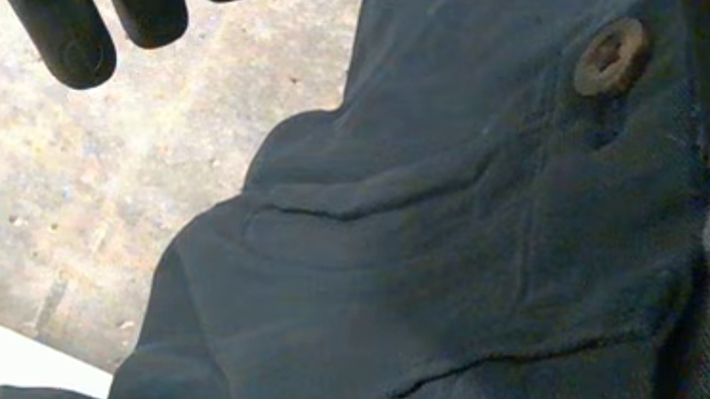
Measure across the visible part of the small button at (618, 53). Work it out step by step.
True size ≈ 1.8 cm
Edges: (590, 96), (640, 22)
Apparent size = √((640 - 590)² + (96 - 22)²) = 89 px
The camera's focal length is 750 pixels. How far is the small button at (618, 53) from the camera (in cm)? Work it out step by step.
Depth = focal length · true size / apparent size = 750 · 1.8 / 89 = 15.2 cm
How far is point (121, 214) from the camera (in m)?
0.439
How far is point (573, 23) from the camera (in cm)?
19.3
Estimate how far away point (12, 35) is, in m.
0.426
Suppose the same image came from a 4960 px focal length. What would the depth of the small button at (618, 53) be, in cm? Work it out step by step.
Depth = focal length · true size / apparent size = 4960 · 1.8 / 89 = 100.3 cm
